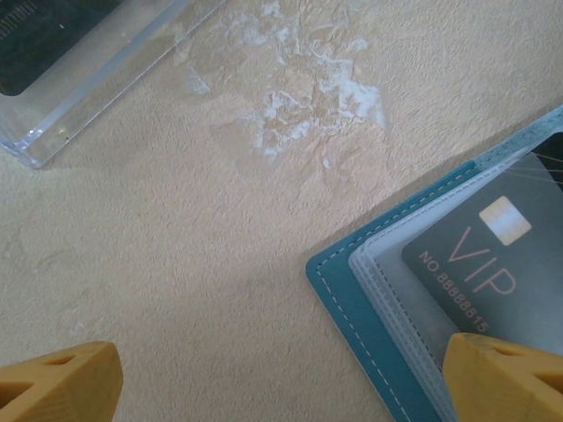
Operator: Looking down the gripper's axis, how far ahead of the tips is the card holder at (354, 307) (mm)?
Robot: In the pointing direction, the distance still to close between the jaws and the card holder at (354, 307) is 14 millimeters.
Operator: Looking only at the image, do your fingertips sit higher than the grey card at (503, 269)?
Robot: No.
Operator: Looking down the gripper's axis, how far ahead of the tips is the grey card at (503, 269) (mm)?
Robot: In the pointing direction, the distance still to close between the jaws and the grey card at (503, 269) is 10 millimeters.
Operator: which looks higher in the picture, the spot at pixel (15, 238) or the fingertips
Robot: The spot at pixel (15, 238) is higher in the picture.
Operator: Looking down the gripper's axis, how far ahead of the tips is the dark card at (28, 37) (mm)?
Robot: In the pointing direction, the distance still to close between the jaws and the dark card at (28, 37) is 51 millimeters.
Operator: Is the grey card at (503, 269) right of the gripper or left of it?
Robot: For alignment with the grey card at (503, 269), the direction of travel is right.
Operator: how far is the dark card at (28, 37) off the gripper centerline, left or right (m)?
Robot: The lateral offset of the dark card at (28, 37) from the gripper fingertips is 0.075 meters left.
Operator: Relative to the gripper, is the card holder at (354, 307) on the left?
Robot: No
